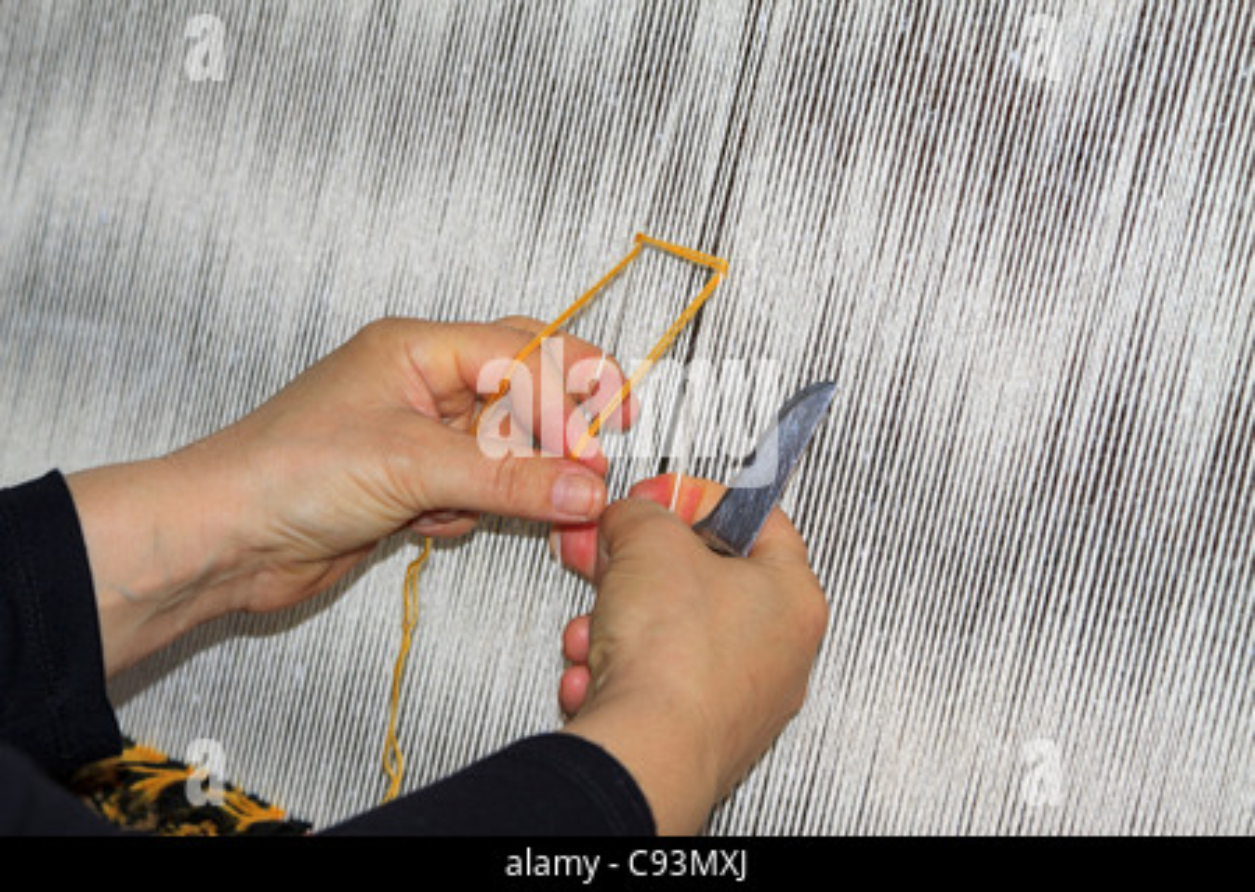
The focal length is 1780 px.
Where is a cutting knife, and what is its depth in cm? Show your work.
Pixel: (765, 475)
Edge pixels: (715, 550), (826, 383)
Span in pixels = √((826 - 715)² + (550 - 383)²) = 201 px
True span ≈ 6.5 cm
Distance = focal length × true span / span in pixels = 1780 × 6.5 / 201 = 57.6 cm
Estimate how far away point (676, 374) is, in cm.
61.3
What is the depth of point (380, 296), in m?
0.646
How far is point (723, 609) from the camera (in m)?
0.541
